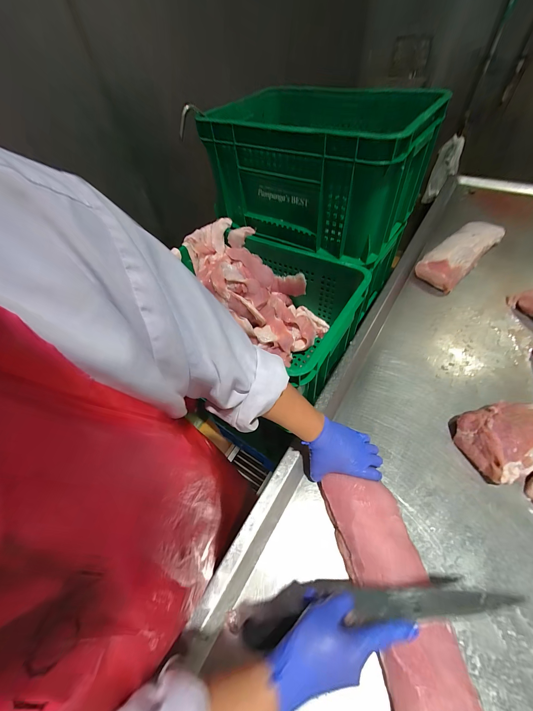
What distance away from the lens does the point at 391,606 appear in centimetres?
34.1

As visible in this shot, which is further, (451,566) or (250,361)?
(451,566)

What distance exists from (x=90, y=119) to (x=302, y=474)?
1030mm

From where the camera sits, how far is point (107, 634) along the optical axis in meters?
0.214

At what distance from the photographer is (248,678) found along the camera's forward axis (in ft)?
0.878

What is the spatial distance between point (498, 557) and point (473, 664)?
15.5cm

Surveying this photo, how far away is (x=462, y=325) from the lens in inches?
29.70

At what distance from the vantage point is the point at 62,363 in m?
0.167

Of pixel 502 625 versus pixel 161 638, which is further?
pixel 502 625

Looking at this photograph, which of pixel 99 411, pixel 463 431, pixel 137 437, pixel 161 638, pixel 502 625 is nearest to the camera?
pixel 99 411

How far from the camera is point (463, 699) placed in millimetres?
330

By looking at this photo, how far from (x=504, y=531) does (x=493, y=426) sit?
181mm

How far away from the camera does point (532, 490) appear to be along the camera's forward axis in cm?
48.5

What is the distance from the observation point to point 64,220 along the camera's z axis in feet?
0.606

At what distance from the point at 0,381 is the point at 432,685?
1.890 ft

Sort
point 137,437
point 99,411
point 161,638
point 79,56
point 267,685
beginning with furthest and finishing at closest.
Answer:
point 79,56 > point 161,638 > point 267,685 > point 137,437 > point 99,411

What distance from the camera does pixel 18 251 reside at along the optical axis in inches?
6.45

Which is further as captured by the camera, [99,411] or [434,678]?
[434,678]

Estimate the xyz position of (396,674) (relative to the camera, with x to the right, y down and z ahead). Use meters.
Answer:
(0.172, 0.424, 0.345)

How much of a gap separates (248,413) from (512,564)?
1.685 feet

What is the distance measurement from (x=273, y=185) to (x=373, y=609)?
809 millimetres

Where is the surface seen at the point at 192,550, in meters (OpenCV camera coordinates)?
(-0.095, 0.251, 0.336)

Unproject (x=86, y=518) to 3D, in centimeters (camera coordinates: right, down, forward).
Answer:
(-14.0, 12.7, 20.4)
